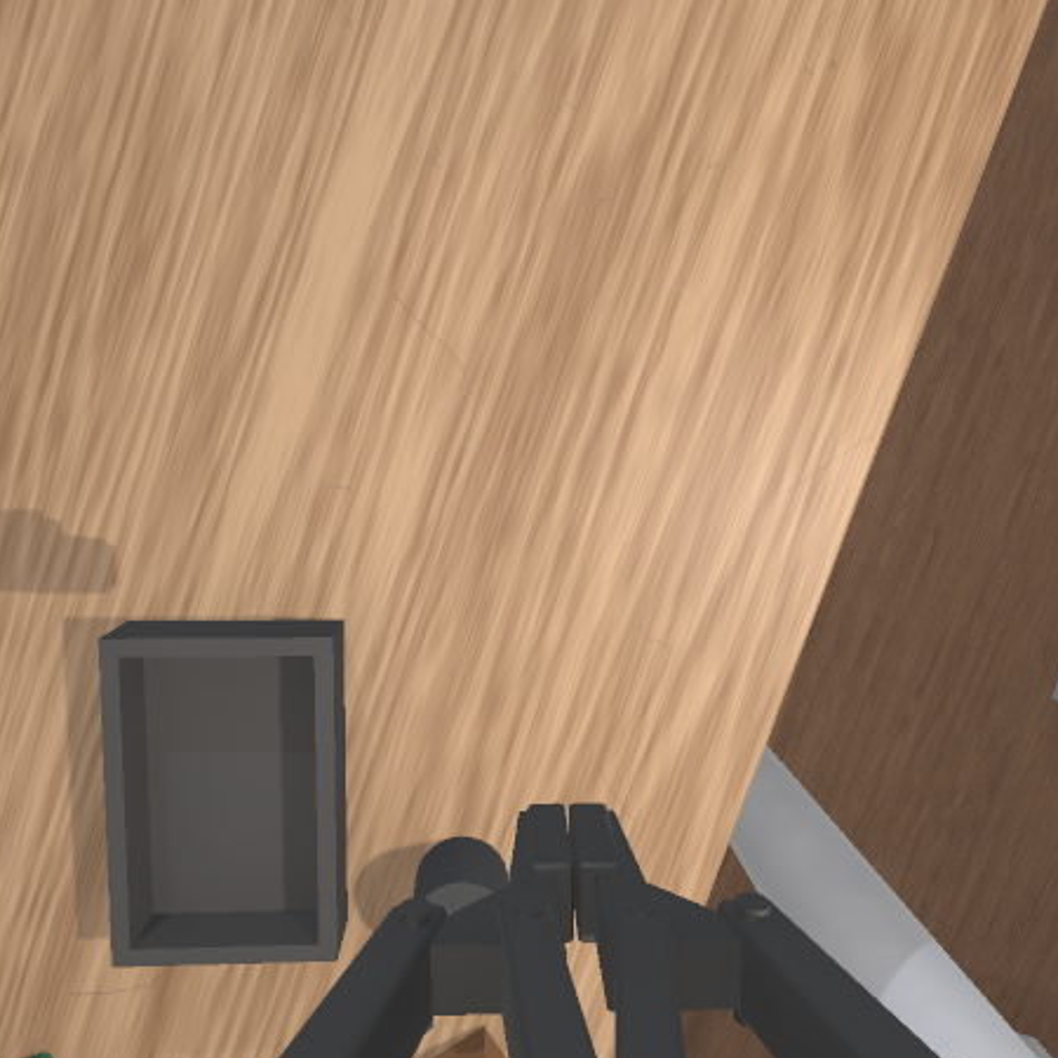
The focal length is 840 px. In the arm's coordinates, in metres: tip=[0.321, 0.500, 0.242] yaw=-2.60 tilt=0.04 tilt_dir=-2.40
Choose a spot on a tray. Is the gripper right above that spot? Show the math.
Tray: at (224, 791)
Where the gripper would land: (517, 608)
Error right in the image ≈ -0.109 m
Error up in the image ≈ -0.066 m
Image right, in the arm's axes = (cos(yaw), sin(yaw)) = (cos(-2.60), sin(-2.60)) = (-0.857, -0.516)
Image up, in the arm's axes = (-sin(yaw), cos(yaw)) = (0.516, -0.857)
Move = error right × image right + error up × image up = -0.109 × (-0.857, -0.516) + (-0.066) × (0.516, -0.857) = (0.059, 0.113) m
Target = tip + move = (0.321, 0.500) + (0.059, 0.113) = (0.380, 0.613) m
Distance to move = √(0.059² + 0.113²) = 0.127 m
Lined up (within 0.02 m)? 0.127 ≥ 0.02, so no
